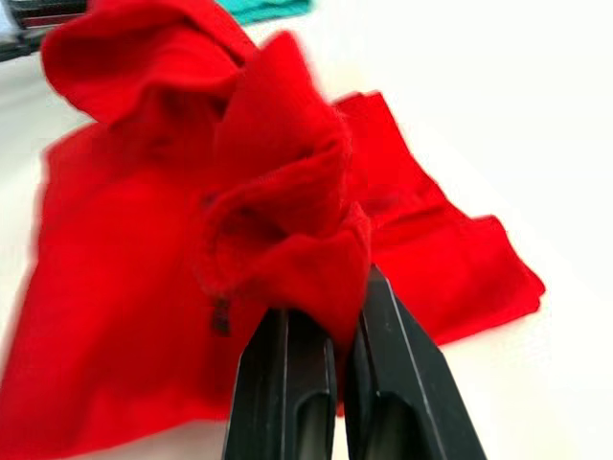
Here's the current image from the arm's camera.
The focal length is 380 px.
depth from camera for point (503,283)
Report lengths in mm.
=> 160 millimetres, roughly.
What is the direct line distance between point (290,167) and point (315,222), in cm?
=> roughly 1.1 centimetres
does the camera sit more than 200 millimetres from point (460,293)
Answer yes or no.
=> No
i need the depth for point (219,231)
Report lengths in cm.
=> I'd say 7.1 centimetres.
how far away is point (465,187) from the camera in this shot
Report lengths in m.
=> That's 0.208 metres.
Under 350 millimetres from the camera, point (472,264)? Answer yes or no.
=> Yes
